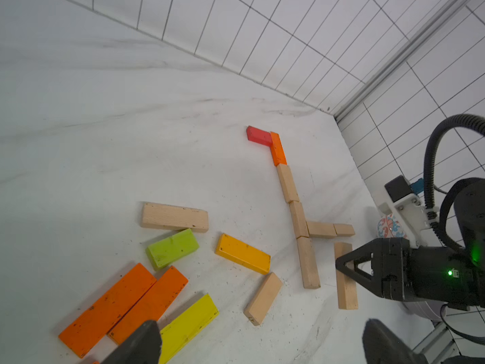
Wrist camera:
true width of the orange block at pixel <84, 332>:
3 centimeters.
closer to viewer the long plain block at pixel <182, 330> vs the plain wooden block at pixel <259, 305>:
The long plain block.
